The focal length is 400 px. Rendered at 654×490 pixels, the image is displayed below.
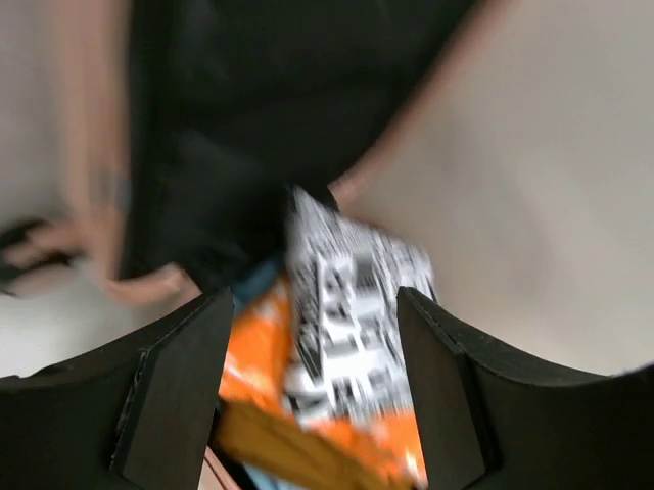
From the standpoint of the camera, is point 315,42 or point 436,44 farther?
point 436,44

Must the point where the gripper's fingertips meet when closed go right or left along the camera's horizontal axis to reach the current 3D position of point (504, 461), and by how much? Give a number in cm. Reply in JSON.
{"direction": "right", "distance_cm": 3.4}

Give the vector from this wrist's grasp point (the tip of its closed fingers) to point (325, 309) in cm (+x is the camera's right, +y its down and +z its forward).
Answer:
(0.1, 4.6, 27.0)

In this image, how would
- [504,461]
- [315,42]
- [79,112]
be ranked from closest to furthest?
[504,461] < [79,112] < [315,42]

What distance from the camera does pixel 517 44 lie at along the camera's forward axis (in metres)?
0.474

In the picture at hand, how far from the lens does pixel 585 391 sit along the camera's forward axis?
4.2cm

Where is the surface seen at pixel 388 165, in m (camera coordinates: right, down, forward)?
(0.095, -0.137, 0.645)

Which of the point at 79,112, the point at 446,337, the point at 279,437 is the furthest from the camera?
the point at 279,437

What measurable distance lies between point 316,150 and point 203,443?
0.356 meters

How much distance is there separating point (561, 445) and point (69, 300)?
489 millimetres

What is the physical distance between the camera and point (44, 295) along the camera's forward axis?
41.6cm

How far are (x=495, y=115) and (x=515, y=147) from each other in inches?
1.96

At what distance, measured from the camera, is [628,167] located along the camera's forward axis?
0.464m

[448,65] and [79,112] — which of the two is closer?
[79,112]

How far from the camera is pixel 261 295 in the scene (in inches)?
17.53

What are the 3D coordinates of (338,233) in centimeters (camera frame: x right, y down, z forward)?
(1.0, -2.0, 45.9)

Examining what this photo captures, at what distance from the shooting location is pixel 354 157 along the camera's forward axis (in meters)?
0.538

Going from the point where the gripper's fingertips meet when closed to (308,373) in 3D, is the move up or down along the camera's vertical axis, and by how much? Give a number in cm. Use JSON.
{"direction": "down", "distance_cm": 10.5}

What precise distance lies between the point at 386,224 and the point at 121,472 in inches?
24.48

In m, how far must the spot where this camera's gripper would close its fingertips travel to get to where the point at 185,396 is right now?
0.061

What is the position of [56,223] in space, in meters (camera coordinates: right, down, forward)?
(-0.235, -0.024, 0.340)

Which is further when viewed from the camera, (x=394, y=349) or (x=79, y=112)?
(x=394, y=349)

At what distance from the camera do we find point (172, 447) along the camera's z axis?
0.305ft

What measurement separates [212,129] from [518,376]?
0.853 feet

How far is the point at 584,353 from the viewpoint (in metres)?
0.595

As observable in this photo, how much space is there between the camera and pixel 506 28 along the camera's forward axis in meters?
0.473

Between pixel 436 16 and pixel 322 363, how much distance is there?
1.180ft
